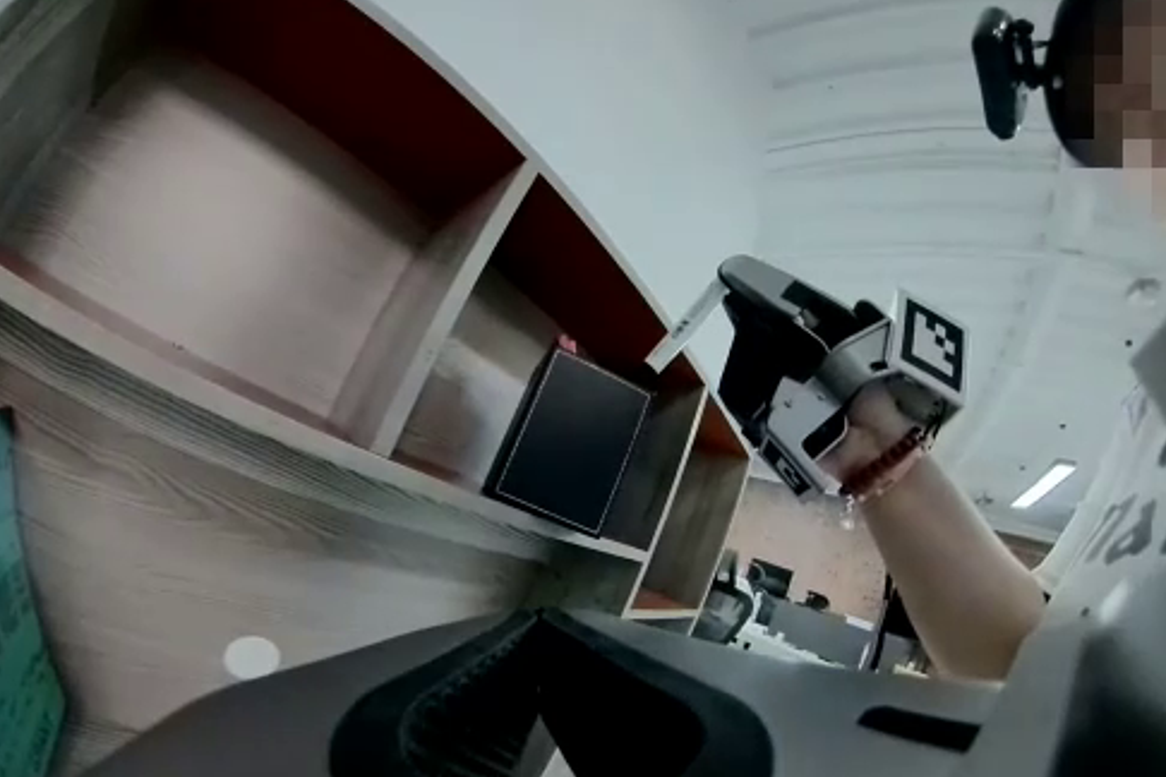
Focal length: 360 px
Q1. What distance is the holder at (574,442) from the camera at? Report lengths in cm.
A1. About 25.2 centimeters

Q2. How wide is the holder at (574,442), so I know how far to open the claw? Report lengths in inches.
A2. About 3.6 inches

